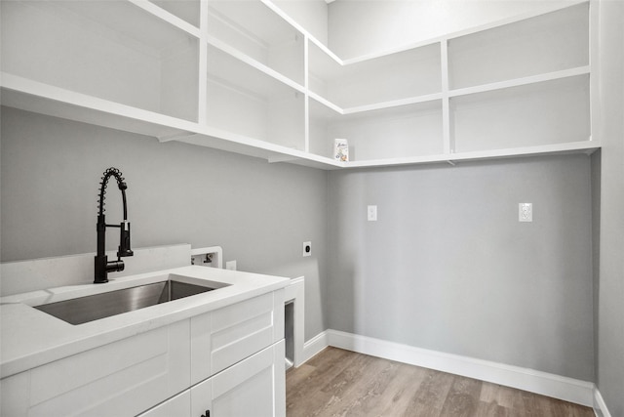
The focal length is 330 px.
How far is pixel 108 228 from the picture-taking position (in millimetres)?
1369

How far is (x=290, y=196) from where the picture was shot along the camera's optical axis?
7.93ft

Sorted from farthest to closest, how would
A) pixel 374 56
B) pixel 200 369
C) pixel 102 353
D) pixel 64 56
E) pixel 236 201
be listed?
pixel 374 56 > pixel 236 201 > pixel 64 56 > pixel 200 369 > pixel 102 353

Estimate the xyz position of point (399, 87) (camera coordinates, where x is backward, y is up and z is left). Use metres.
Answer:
(-2.59, 0.95, -0.69)

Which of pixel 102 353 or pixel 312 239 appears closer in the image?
pixel 102 353

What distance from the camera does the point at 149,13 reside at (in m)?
1.23

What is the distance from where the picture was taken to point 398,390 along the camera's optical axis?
2.12 m

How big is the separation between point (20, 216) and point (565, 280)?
2749 mm

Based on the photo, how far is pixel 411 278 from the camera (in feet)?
8.23

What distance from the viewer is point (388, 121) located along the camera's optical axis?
8.64 feet

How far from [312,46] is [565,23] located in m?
1.58

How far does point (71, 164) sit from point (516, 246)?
2474 mm

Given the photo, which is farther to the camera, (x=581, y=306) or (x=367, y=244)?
(x=367, y=244)

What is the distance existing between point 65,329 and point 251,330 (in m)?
0.59

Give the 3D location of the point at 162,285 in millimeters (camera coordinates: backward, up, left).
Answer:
(-1413, -331, 643)

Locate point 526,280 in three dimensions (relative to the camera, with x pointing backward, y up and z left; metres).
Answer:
(-2.13, -0.47, -1.39)

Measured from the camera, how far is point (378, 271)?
2.65 metres

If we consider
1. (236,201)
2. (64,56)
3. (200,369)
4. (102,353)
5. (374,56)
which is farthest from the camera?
(374,56)

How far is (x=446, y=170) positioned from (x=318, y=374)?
5.64 feet

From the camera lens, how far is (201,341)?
3.35 feet

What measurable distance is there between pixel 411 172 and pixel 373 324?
1.25 metres

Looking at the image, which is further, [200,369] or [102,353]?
[200,369]

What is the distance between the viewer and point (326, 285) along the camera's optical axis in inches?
113
